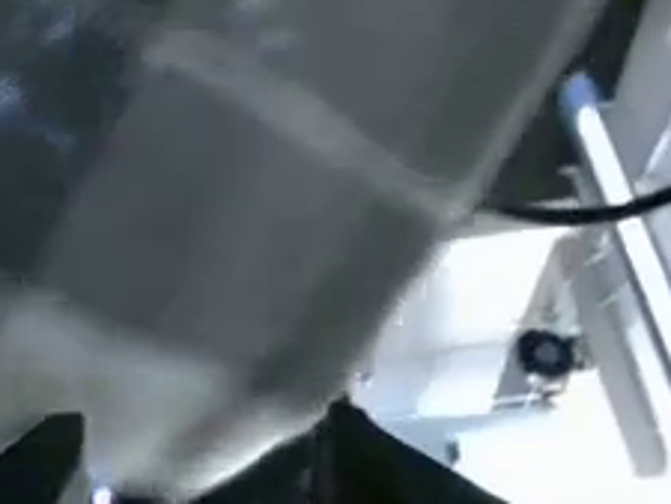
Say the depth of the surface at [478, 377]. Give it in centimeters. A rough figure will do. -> Somewhere near 463 centimeters.
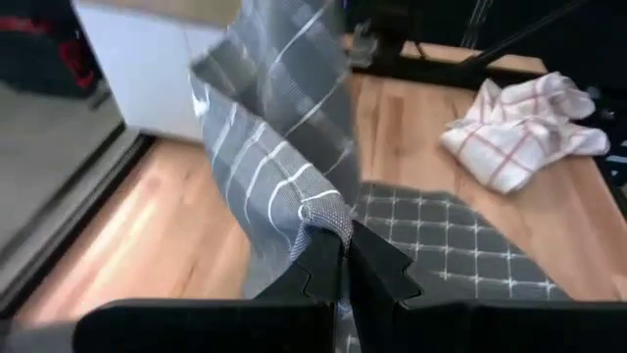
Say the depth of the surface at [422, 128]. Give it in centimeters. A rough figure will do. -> Somewhere near 57 centimeters.
